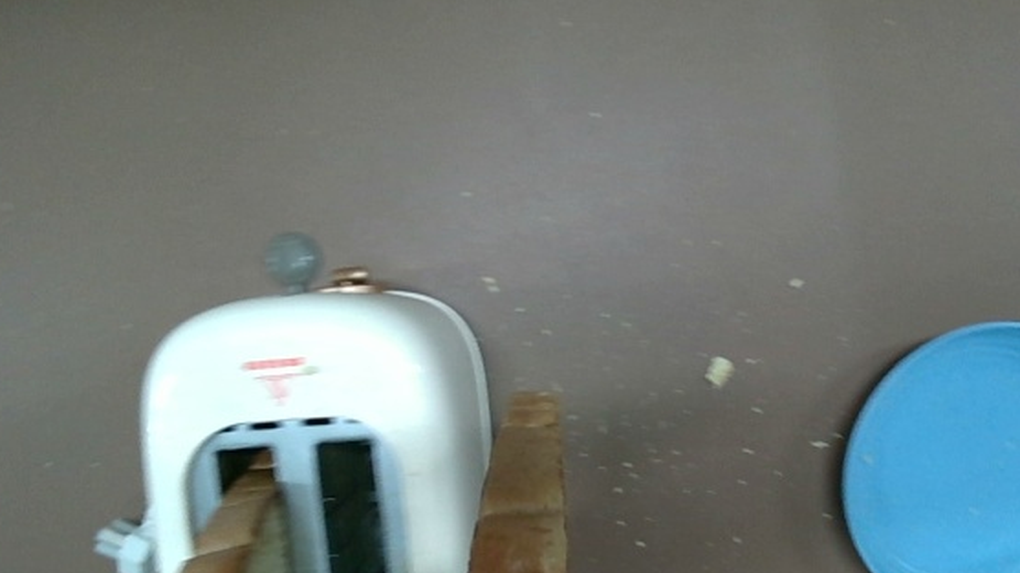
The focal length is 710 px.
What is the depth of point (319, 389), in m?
0.289
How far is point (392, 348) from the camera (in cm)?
29.1
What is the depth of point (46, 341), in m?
0.437
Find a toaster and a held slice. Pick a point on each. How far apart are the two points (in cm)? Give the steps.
Toaster: at (321, 381), depth ≈ 28.8 cm
Held slice: at (517, 566), depth ≈ 12.2 cm
Difference in the image plane ≈ 9.7 cm
Depth difference = 28.8 − 12.2 = 16.6 cm
Distance = √(difference in the image plane² + depth difference²) = √(9.7² + 16.6²) = 19.2 cm
